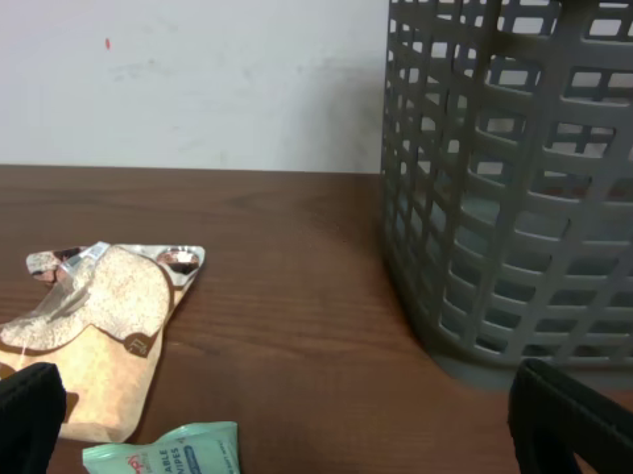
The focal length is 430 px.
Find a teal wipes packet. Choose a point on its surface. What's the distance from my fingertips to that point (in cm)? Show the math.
Where the fingertips would meet: at (261, 389), depth ≈ 9.5 cm
Teal wipes packet: at (164, 453), depth ≈ 22.3 cm
Ahead = object depth − fingertip depth = 22.3 − 9.5 = 12.8 cm
Right of the fingertips ≈ -5.2 cm
Down from the fingertips ≈ 7.9 cm
Straight-line distance = √(ahead² + right² + down²) = √(12.8² + (-5.2)² + 7.9²) = 15.9 cm
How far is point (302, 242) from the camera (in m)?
0.460
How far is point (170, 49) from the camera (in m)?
0.530
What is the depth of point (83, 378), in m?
0.284
